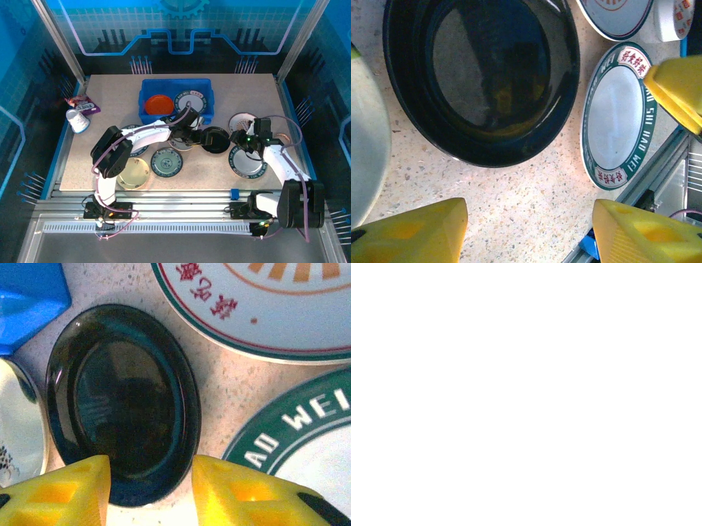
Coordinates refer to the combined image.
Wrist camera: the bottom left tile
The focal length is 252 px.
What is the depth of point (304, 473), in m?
0.129
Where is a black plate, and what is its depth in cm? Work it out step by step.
Position in the image: (124, 404)
Edge pixels: (96, 306), (150, 502)
Apparent span = √((150 - 96)² + (502 - 306)²) = 203 px
True span ≈ 14.3 cm
Depth = focal length · true span / apparent span = 252 · 14.3 / 203 = 17.8 cm
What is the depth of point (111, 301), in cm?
20.1
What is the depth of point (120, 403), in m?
0.196
